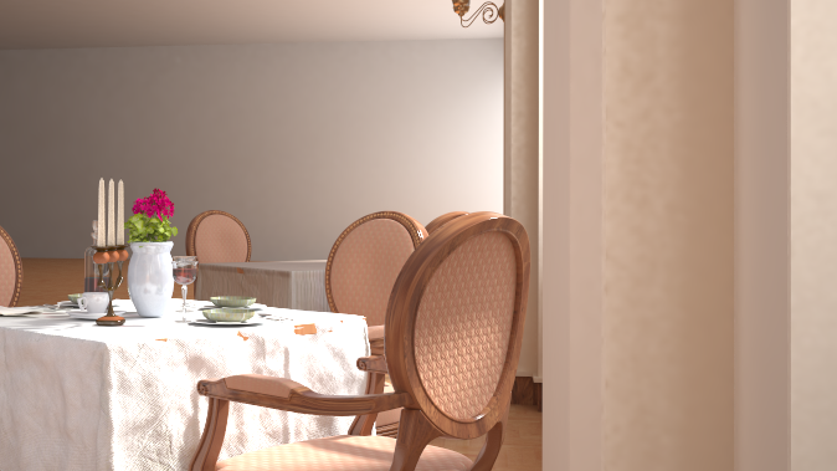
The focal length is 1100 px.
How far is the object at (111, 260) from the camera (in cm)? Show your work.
Endpoints: (111, 179), (110, 325)
Actual size: about 32.1 cm
Size in the image = sqrt((111 - 110)^2 + (325 - 179)^2) = 146 px
Depth = focal length * actual size / size in the image = 1100 * 32.1 / 146 = 241.8 cm
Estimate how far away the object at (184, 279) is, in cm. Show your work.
Endpoints: (185, 255), (184, 317)
Actual size: about 15.2 cm
Size in the image = sqrt((185 - 184)^2 + (317 - 255)^2) = 62 px
Depth = focal length * actual size / size in the image = 1100 * 15.2 / 62 = 269.7 cm
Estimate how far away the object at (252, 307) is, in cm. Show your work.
Endpoints: (198, 307), (268, 307)
Actual size: about 17.7 cm
Size in the image = 268 - 198 = 70 px
Depth = focal length * actual size / size in the image = 1100 * 17.7 / 70 = 278.1 cm
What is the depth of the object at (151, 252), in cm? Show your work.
Endpoints: (153, 189), (152, 317)
Actual size: about 30.0 cm
Size in the image = sqrt((153 - 152)^2 + (317 - 189)^2) = 128 px
Depth = focal length * actual size / size in the image = 1100 * 30.0 / 128 = 257.8 cm
